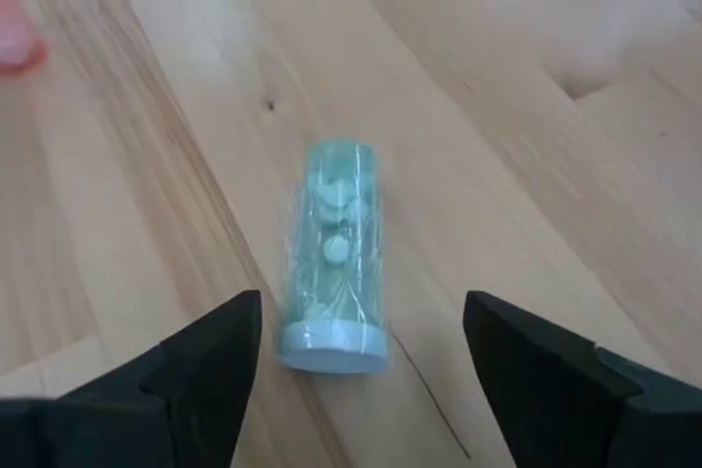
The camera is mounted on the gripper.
1. alignment move for the green bottle near (334, 251), in cm? Tell me briefly.
Approximately 1.0 centimeters to the left and 1.4 centimeters up.
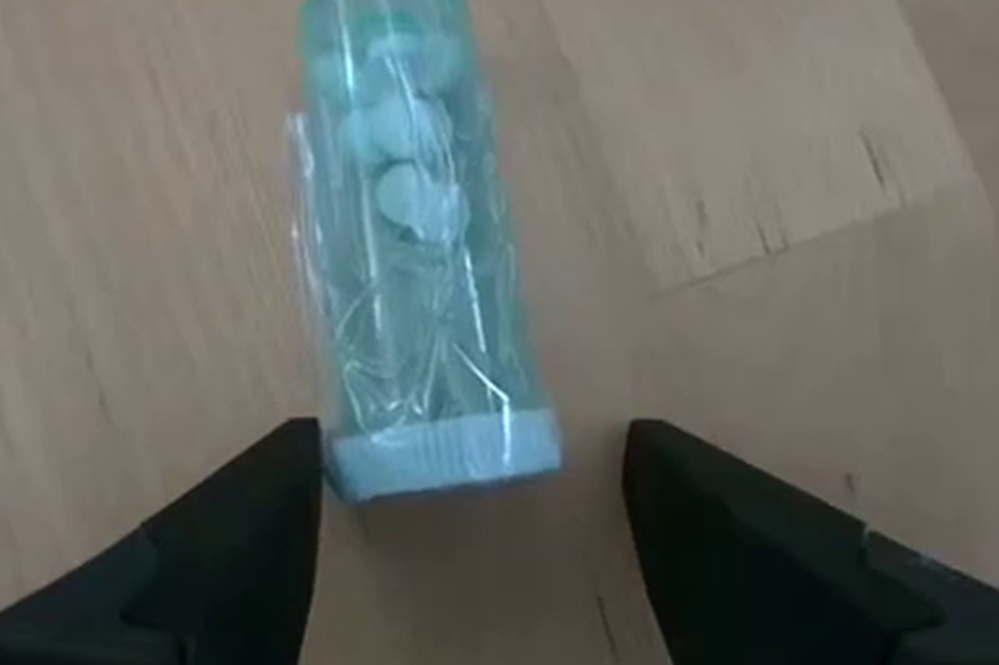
2. alignment move for the green medicine bottle near (410, 230), in cm? Tell me briefly.
Approximately 1.1 centimeters to the left and 2.8 centimeters up.
